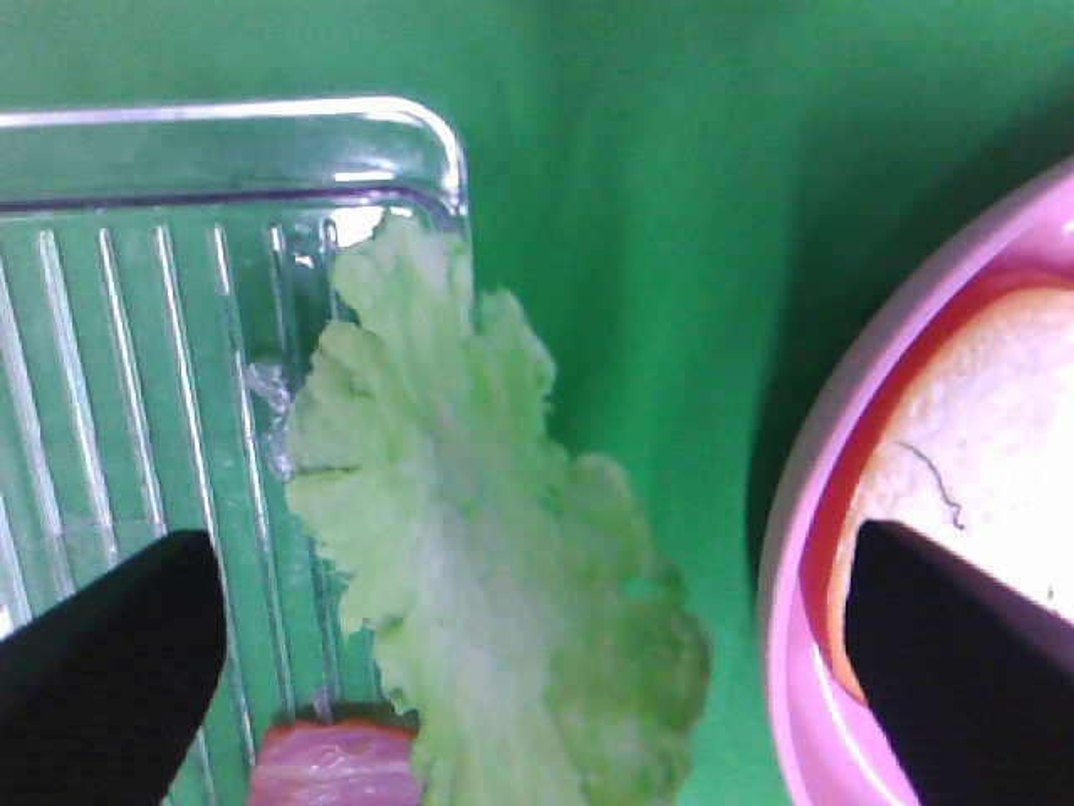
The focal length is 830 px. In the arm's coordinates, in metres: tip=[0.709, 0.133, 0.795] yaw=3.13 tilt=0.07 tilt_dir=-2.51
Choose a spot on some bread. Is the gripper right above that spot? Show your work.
Bread: pixel (970, 457)
Spot straight below the gripper: (533, 584)
Gap right in the picture ≈ 0.088 m
Gap up in the picture ≈ 0.002 m
Picture right, in the arm's axes = (cos(yaw), sin(yaw)) = (cos(3.13), sin(3.13)) = (-1.000, 0.012)
Picture up, in the arm's axes = (-sin(yaw), cos(yaw)) = (-0.012, -1.000)
Move = gap right · picture right + gap up · picture up = 0.088 · (-1.000, 0.012) + 0.002 · (-0.012, -1.000) = (-0.088, -0.001) m
Target = tip + move = (0.709, 0.133) + (-0.088, -0.001) = (0.621, 0.132) m
Distance to move = √((-0.088)² + (-0.001)²) = 0.088 m
Lined up (within 0.02 m)? 0.088 ≥ 0.02, so no
